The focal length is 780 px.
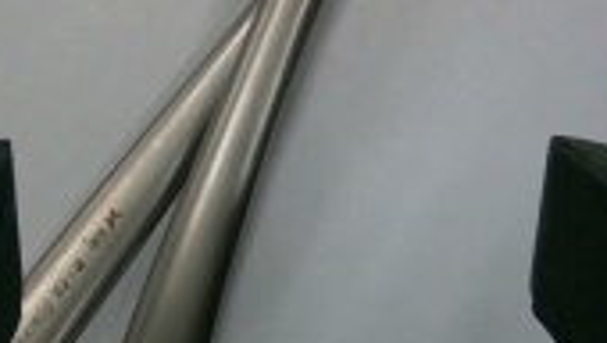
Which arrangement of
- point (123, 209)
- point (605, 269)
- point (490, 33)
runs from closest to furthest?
point (605, 269) → point (123, 209) → point (490, 33)

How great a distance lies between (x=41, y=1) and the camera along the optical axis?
5.84 inches

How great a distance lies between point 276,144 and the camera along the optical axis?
154 mm

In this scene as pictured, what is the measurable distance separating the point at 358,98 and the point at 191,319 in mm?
55

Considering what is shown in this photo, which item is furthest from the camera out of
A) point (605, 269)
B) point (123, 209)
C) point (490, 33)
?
point (490, 33)

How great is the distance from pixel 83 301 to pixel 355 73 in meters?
0.070

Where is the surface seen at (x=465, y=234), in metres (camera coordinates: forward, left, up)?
(0.159, -0.032, -0.012)

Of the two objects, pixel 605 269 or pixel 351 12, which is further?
pixel 351 12

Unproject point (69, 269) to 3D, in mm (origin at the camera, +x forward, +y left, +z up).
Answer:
(141, 43, -18)

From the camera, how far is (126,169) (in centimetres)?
14.6

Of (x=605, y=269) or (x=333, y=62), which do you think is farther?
(x=333, y=62)

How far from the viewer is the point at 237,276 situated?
0.149 m

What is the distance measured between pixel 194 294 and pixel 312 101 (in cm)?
4.5

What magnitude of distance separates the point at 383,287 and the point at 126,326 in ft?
0.164

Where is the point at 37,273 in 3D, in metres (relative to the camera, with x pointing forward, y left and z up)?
(0.140, 0.049, -0.019)

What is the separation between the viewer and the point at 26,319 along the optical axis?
0.138 meters

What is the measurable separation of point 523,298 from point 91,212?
86mm

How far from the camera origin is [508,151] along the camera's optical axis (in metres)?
0.164

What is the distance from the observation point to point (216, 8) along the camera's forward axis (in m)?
0.156

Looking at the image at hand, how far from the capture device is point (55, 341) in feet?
0.453

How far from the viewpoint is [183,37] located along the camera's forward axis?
6.03 inches

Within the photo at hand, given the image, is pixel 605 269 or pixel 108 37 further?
pixel 108 37
